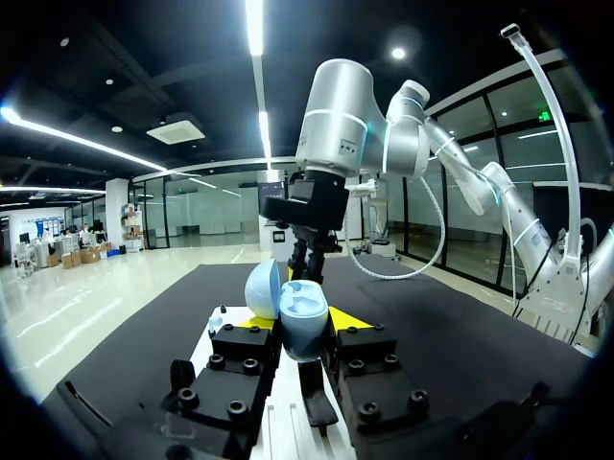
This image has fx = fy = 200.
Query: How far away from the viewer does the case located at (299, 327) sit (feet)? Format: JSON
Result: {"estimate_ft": 0.3}
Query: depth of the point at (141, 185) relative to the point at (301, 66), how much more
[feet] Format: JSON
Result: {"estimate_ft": 8.0}
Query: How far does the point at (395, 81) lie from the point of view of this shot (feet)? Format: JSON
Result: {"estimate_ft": 6.9}
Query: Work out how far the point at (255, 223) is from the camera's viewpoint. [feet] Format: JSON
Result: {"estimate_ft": 15.4}
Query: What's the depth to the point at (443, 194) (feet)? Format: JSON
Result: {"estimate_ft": 7.8}
